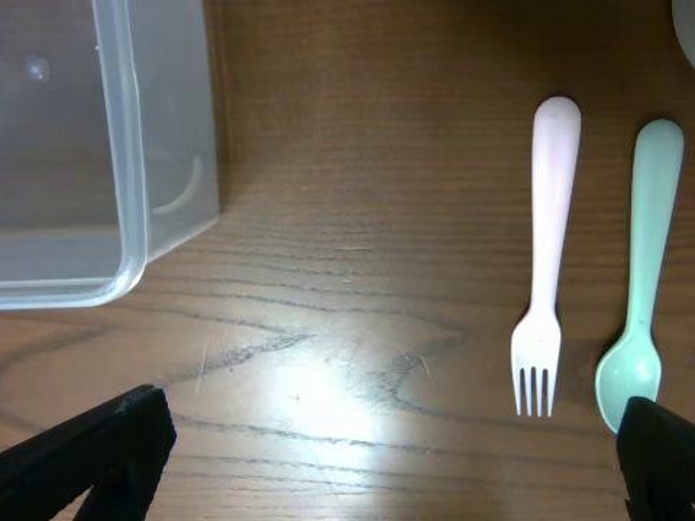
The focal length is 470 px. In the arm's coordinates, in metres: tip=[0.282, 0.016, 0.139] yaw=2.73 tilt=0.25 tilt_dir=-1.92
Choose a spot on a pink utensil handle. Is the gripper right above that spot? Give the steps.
Pink utensil handle: at (558, 117)
Where the gripper would land: (394, 273)
Error right in the image ≈ 0.077 m
Error up in the image ≈ 0.077 m
Image right, in the arm's axes = (cos(yaw), sin(yaw)) = (cos(2.73), sin(2.73)) = (-0.916, 0.400)
Image up, in the arm's axes = (-sin(yaw), cos(yaw)) = (-0.400, -0.916)
Move = error right × image right + error up × image up = 0.077 × (-0.916, 0.400) + 0.077 × (-0.400, -0.916) = (-0.101, -0.040) m
Target = tip + move = (0.282, 0.016) + (-0.101, -0.040) = (0.181, -0.024) m
Length of the move = √((-0.101)² + (-0.040)²) = 0.109 m
Lined up (within 0.02 m)? 0.109 ≥ 0.02, so no
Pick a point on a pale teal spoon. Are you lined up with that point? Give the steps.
Pale teal spoon: at (629, 374)
Where the gripper would land: (394, 273)
Error right in the image ≈ 0.123 m
Error up in the image ≈ -0.051 m
Image right, in the arm's axes = (cos(yaw), sin(yaw)) = (cos(2.73), sin(2.73)) = (-0.916, 0.400)
Image up, in the arm's axes = (-sin(yaw), cos(yaw)) = (-0.400, -0.916)
Move = error right × image right + error up × image up = 0.123 × (-0.916, 0.400) + (-0.051) × (-0.400, -0.916) = (-0.092, 0.096) m
Target = tip + move = (0.282, 0.016) + (-0.092, 0.096) = (0.190, 0.112) m
Length of the move = √((-0.092)² + 0.096²) = 0.133 m
Lined up (within 0.02 m)? 0.133 ≥ 0.02, so no
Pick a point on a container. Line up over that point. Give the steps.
Container: at (76, 183)
Where the gripper would land: (394, 273)
Error right in the image ≈ -0.166 m
Error up in the image ≈ 0.047 m
Image right, in the arm's axes = (cos(yaw), sin(yaw)) = (cos(2.73), sin(2.73)) = (-0.916, 0.400)
Image up, in the arm's axes = (-sin(yaw), cos(yaw)) = (-0.400, -0.916)
Move = error right × image right + error up × image up = -0.166 × (-0.916, 0.400) + 0.047 × (-0.400, -0.916) = (0.133, -0.109) m
Target = tip + move = (0.282, 0.016) + (0.133, -0.109) = (0.415, -0.093) m
Length of the move = √(0.133² + (-0.109)²) = 0.172 m
Lined up before the move (within 0.02 m)? 0.172 ≥ 0.02, so no
